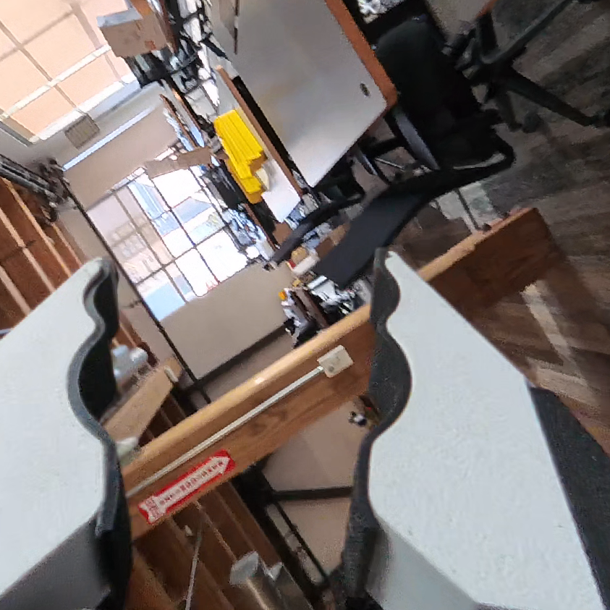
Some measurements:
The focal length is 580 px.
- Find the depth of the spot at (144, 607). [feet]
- It's roughly 14.7 ft from the lens.
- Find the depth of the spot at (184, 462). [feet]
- It's roughly 8.1 ft from the lens.
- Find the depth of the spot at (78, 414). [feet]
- It's roughly 0.3 ft from the lens.
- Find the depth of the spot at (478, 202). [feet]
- It's roughly 10.0 ft from the lens.
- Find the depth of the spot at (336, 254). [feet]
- It's roughly 6.8 ft from the lens.
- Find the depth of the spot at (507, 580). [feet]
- It's roughly 0.2 ft from the lens.
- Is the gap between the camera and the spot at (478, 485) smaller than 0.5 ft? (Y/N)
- Y
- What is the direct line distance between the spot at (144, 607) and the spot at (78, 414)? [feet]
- About 16.9 ft.
